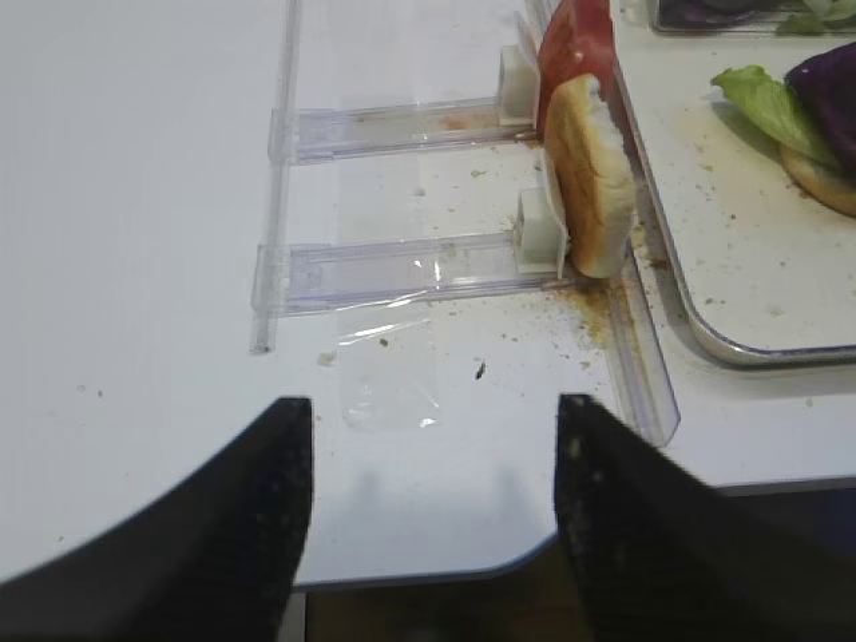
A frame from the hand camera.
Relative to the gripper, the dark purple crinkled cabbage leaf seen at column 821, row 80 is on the right.
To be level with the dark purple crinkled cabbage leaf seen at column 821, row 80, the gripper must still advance 0.238 metres.
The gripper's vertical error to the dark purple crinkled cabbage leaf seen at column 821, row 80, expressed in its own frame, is 0.047 metres up.
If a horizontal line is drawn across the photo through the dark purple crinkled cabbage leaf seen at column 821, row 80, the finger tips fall below it.
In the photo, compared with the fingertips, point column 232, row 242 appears higher.
